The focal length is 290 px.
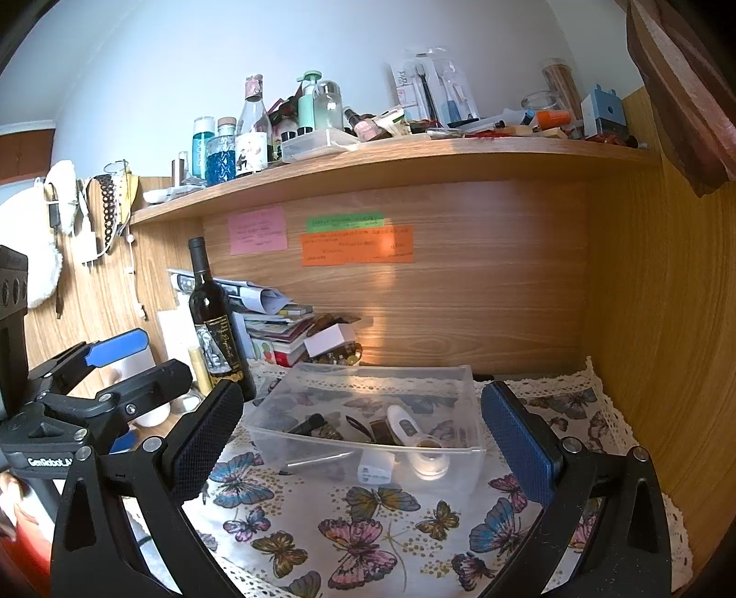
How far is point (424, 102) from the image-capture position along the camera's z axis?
353 millimetres

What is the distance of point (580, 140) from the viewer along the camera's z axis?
175 millimetres

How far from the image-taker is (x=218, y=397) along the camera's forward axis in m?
0.089

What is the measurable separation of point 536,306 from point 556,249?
0.102 m

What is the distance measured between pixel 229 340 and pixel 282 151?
30.1 centimetres

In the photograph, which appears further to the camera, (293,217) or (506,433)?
(293,217)

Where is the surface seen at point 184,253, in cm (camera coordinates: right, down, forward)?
(-39.0, -10.0, 51.5)

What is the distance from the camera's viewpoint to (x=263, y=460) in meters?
0.292

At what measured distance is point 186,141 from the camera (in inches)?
20.93

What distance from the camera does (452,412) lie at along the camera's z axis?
14.89 inches

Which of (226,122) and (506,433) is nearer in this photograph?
(506,433)

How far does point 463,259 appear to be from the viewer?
0.444 m

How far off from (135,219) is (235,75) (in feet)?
1.320

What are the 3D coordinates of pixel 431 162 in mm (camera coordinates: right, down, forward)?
(64, -137, 259)

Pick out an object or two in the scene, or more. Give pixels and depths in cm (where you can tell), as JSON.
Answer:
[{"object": "dark wine bottle", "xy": [215, 331], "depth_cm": 39.3}, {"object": "clear plastic bin", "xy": [474, 415]}, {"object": "white thermometer", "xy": [404, 425], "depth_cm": 33.7}]

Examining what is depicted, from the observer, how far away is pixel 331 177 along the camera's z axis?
29.7cm

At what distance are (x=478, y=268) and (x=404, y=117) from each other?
11.54 inches

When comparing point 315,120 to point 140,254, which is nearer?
point 315,120
